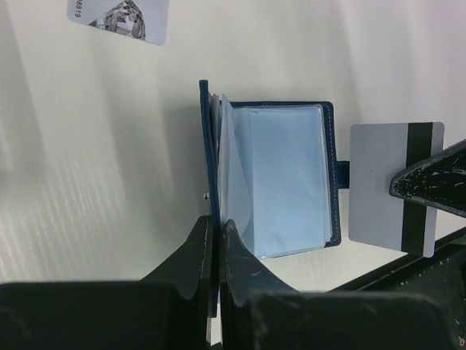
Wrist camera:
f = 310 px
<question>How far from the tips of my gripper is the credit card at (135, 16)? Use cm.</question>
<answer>Around 13.0 cm to the credit card at (135, 16).</answer>
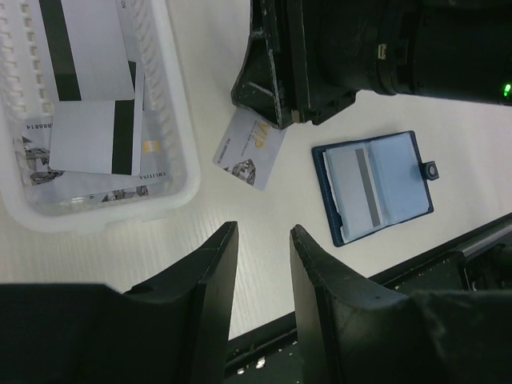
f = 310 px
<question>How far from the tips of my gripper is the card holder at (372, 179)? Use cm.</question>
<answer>Around 22.8 cm to the card holder at (372, 179).</answer>
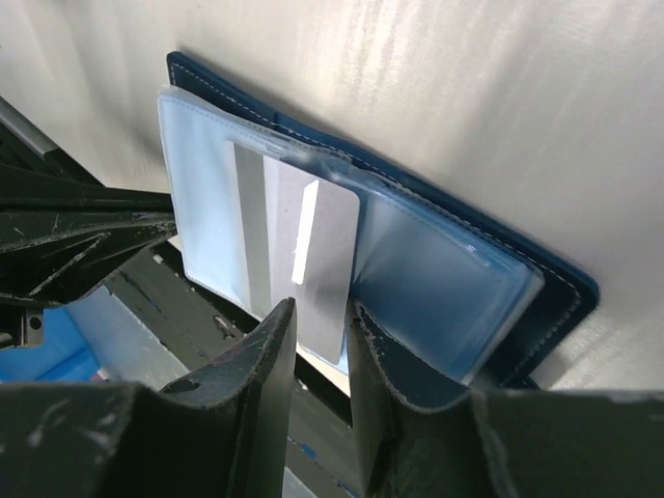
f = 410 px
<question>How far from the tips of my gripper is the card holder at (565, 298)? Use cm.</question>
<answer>Around 8.0 cm to the card holder at (565, 298).</answer>
